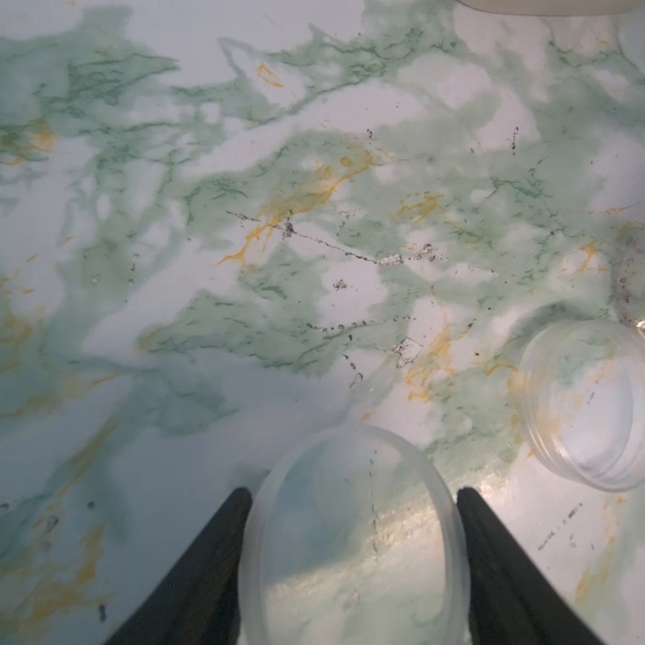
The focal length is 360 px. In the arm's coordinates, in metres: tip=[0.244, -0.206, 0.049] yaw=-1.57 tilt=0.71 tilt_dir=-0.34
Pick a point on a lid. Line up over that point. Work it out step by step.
Lid: at (350, 553)
Where the gripper would land: (320, 474)
Offset right in the picture: about 0.011 m
Offset up in the picture: about -0.026 m
Picture right, in the arm's axes = (cos(yaw), sin(yaw)) = (cos(-1.57), sin(-1.57)) = (0.001, -1.000)
Picture up, in the arm's axes = (-sin(yaw), cos(yaw)) = (1.000, 0.001)
Move = offset right * picture right + offset up * picture up = 0.011 * (0.001, -1.000) + (-0.026) * (1.000, 0.001) = (-0.026, -0.011) m
Target = tip + move = (0.244, -0.206) + (-0.026, -0.011) = (0.218, -0.217) m
Length of the move = sqrt((-0.026)^2 + (-0.011)^2) = 0.028 m
Already lined up (within 0.02 m)? 0.028 >= 0.02, so no
